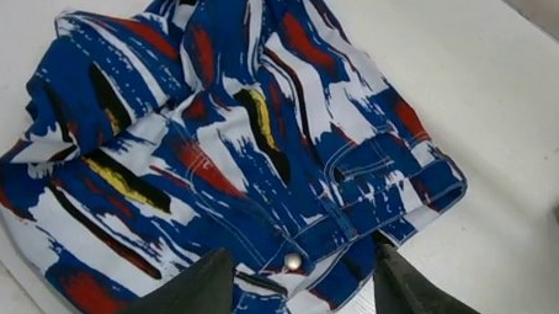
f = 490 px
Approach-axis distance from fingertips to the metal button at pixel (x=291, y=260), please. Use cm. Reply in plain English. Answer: Counting only the direction the gripper points, the metal button at pixel (x=291, y=260) is ahead of the jaw tips by 18.4 cm.
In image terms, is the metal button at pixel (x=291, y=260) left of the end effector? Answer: Yes
